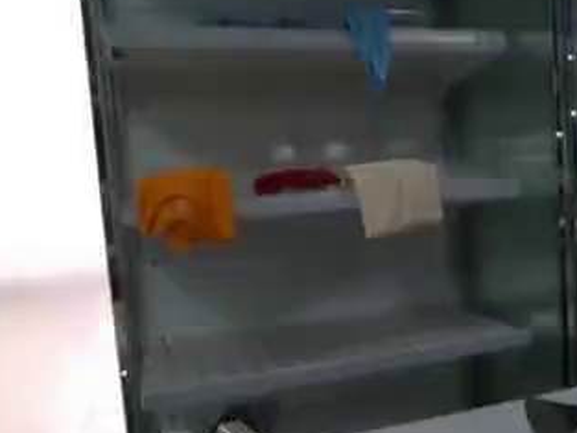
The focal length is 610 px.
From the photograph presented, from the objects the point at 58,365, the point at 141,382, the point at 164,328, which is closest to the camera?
the point at 141,382

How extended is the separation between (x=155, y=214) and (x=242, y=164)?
0.480 metres

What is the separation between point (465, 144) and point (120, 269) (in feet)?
3.300

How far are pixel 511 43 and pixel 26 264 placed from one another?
1.371m

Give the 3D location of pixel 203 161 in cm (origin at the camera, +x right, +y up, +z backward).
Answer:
(-21.1, 13.9, -161.8)

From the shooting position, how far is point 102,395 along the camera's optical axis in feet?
5.733

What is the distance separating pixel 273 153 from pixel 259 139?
2.12 inches

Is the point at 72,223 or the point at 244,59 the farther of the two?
the point at 72,223

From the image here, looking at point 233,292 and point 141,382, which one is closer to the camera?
point 141,382

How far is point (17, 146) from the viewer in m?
1.714

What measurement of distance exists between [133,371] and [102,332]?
26.57 inches

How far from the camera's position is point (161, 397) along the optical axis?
1.185 meters

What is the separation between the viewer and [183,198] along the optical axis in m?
1.203

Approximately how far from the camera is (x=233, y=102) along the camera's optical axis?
163.3cm

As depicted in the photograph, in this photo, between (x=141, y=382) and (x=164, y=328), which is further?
(x=164, y=328)

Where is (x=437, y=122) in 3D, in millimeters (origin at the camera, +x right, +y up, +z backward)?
(436, 273, -1752)

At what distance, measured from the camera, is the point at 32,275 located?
1.719m

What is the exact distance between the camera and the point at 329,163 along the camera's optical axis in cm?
169.0

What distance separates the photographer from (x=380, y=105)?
171.9 centimetres

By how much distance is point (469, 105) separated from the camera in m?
1.620

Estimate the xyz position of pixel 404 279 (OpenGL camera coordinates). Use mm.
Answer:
(333, -179, -1706)

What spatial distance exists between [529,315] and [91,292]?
1.172 meters

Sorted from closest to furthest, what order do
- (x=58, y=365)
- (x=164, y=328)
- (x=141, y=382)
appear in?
(x=141, y=382) → (x=164, y=328) → (x=58, y=365)
